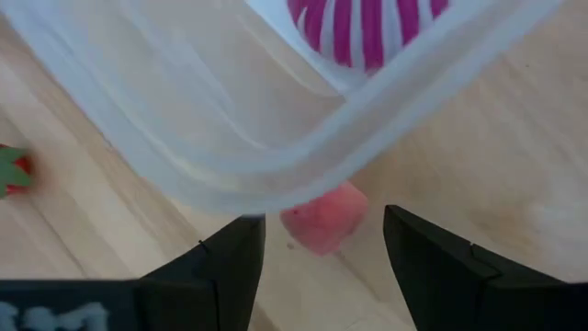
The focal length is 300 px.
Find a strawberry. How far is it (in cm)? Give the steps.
Location: (15, 164)
Edge pixels: (16, 148), (16, 192)
Span in the image = 192 - 148 = 44 px
Physical span ≈ 2.5 cm
Distance from the camera = focal length * physical span / span in the image = 300 * 2.5 / 44 = 17.0 cm
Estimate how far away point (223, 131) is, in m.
0.136
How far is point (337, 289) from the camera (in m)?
0.128
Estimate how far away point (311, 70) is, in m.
0.122
